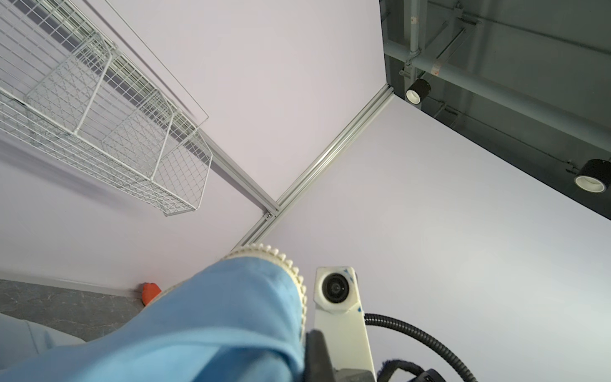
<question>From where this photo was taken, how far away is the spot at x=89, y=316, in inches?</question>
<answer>20.6 in</answer>
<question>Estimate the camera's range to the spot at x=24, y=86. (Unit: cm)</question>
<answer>36.3 cm</answer>
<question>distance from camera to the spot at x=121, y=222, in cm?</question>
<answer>58.0 cm</answer>
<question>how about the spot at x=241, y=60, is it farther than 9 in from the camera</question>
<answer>yep</answer>
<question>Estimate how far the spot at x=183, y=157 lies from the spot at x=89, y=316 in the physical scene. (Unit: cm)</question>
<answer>34.2 cm</answer>
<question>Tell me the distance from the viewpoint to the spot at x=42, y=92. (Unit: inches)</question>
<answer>14.8 in</answer>
